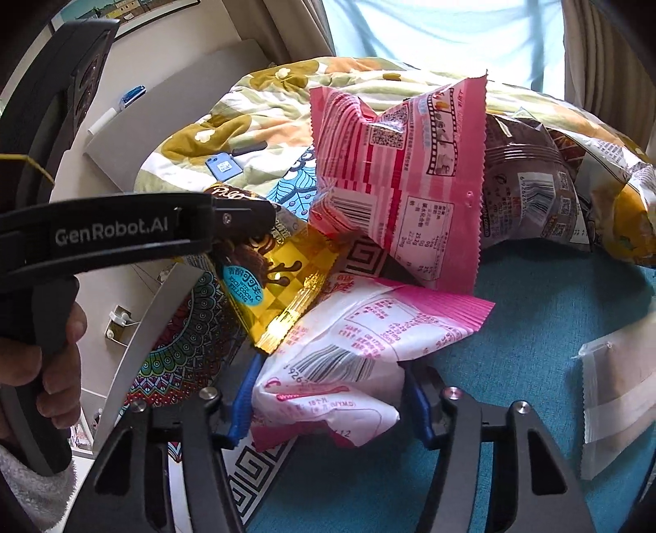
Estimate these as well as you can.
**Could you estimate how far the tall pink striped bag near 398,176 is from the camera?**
9.2 cm.

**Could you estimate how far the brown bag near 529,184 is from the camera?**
8.6 cm.

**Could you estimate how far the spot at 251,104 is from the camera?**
71.8 cm.

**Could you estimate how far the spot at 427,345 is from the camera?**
8.0 cm.

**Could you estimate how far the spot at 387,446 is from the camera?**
8.5 cm.

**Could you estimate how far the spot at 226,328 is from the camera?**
14.0 cm.

